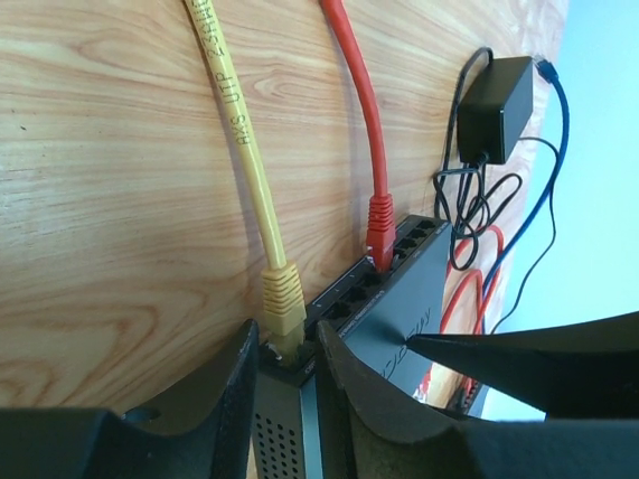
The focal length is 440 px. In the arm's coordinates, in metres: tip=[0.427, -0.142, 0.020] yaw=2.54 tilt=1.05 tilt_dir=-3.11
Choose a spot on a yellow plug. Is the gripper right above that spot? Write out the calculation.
Yellow plug: pixel (284, 307)
Spot straight below the gripper: (285, 331)
Gap right in the picture ≈ -0.004 m
Gap up in the picture ≈ 0.012 m
Picture right, in the arm's axes = (cos(yaw), sin(yaw)) = (cos(2.54), sin(2.54)) = (-0.824, 0.566)
Picture up, in the arm's axes = (-sin(yaw), cos(yaw)) = (-0.566, -0.824)
Move = gap right × picture right + gap up × picture up = -0.004 × (-0.824, 0.566) + 0.012 × (-0.566, -0.824) = (-0.003, -0.012) m
Goal = tip + move = (0.427, -0.142) + (-0.003, -0.012) = (0.424, -0.154) m
Distance to move = √((-0.003)² + (-0.012)²) = 0.012 m
Lined up (within 0.02 m)? 0.012 < 0.02, so yes
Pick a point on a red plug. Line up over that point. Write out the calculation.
Red plug: pixel (382, 223)
Spot straight below the gripper: (285, 331)
Gap right in the picture ≈ 0.068 m
Gap up in the picture ≈ 0.027 m
Picture right, in the arm's axes = (cos(yaw), sin(yaw)) = (cos(2.54), sin(2.54)) = (-0.824, 0.566)
Picture up, in the arm's axes = (-sin(yaw), cos(yaw)) = (-0.566, -0.824)
Move = gap right × picture right + gap up × picture up = 0.068 × (-0.824, 0.566) + 0.027 × (-0.566, -0.824) = (-0.071, 0.016) m
Goal = tip + move = (0.427, -0.142) + (-0.071, 0.016) = (0.356, -0.126) m
Distance to move = √((-0.071)² + 0.016²) = 0.073 m
Lined up to begin with (within 0.02 m)? 0.073 ≥ 0.02, so no
